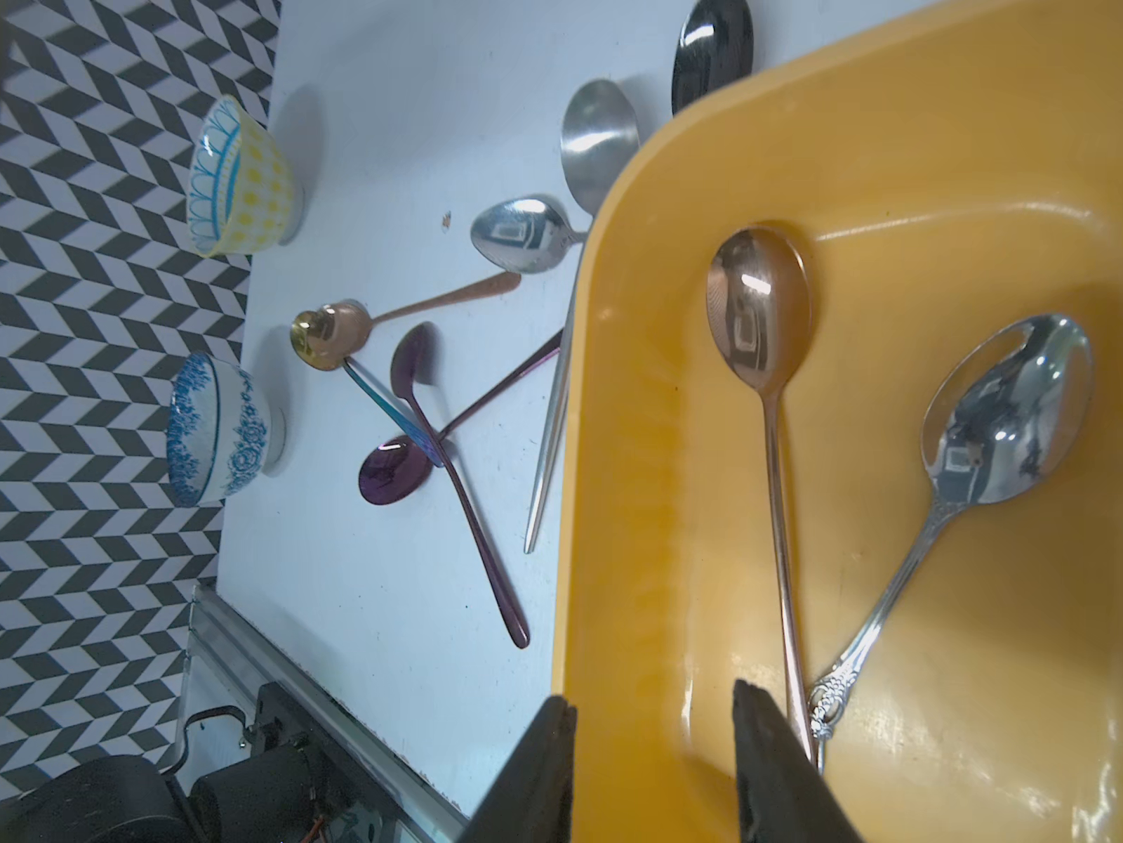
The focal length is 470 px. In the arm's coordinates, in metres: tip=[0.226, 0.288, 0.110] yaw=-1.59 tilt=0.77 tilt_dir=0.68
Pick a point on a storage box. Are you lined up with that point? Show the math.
Storage box: pixel (668, 511)
Spot straight below the gripper: (765, 613)
Offset right in the image ≈ -0.036 m
Offset up in the image ≈ 0.033 m
Image right, in the arm's axes = (cos(yaw), sin(yaw)) = (cos(-1.59), sin(-1.59)) = (-0.019, -1.000)
Image up, in the arm's axes = (-sin(yaw), cos(yaw)) = (1.000, -0.019)
Move = offset right × image right + offset up × image up = -0.036 × (-0.019, -1.000) + 0.033 × (1.000, -0.019) = (0.034, 0.035) m
New position = tip + move = (0.226, 0.288) + (0.034, 0.035) = (0.260, 0.323) m
Length of the move = √(0.034² + 0.035²) = 0.049 m
Lined up (within 0.02 m)? 0.049 ≥ 0.02, so no
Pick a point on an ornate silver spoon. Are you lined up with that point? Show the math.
Ornate silver spoon: pixel (1003, 416)
Spot straight below the gripper: (765, 613)
Offset right in the image ≈ 0.071 m
Offset up in the image ≈ 0.060 m
Image right, in the arm's axes = (cos(yaw), sin(yaw)) = (cos(-1.59), sin(-1.59)) = (-0.019, -1.000)
Image up, in the arm's axes = (-sin(yaw), cos(yaw)) = (1.000, -0.019)
Move = offset right × image right + offset up × image up = 0.071 × (-0.019, -1.000) + 0.060 × (1.000, -0.019) = (0.059, -0.072) m
New position = tip + move = (0.226, 0.288) + (0.059, -0.072) = (0.285, 0.216) m
Length of the move = √(0.059² + (-0.072)²) = 0.093 m
Lined up (within 0.02 m)? 0.093 ≥ 0.02, so no
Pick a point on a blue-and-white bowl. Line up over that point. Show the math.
Blue-and-white bowl: pixel (219, 430)
Spot straight below the gripper: (765, 613)
Offset right in the image ≈ -0.397 m
Offset up in the image ≈ 0.081 m
Image right, in the arm's axes = (cos(yaw), sin(yaw)) = (cos(-1.59), sin(-1.59)) = (-0.019, -1.000)
Image up, in the arm's axes = (-sin(yaw), cos(yaw)) = (1.000, -0.019)
Move = offset right × image right + offset up × image up = -0.397 × (-0.019, -1.000) + 0.081 × (1.000, -0.019) = (0.089, 0.395) m
New position = tip + move = (0.226, 0.288) + (0.089, 0.395) = (0.315, 0.683) m
Length of the move = √(0.089² + 0.395²) = 0.405 m
Already lined up (within 0.02 m)? 0.405 ≥ 0.02, so no
